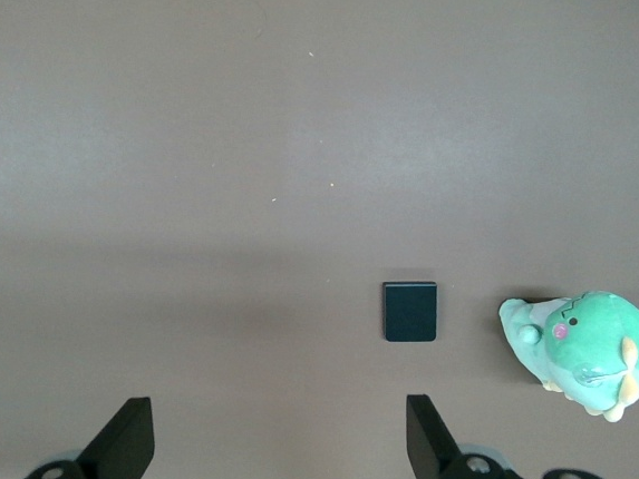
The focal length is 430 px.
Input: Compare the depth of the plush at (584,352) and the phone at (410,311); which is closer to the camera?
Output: The plush is nearer the lens.
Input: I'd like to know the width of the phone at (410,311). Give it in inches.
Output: Looks like 2.9 in.
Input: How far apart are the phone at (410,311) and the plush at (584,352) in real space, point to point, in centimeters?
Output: Roughly 21.7 cm in a straight line.
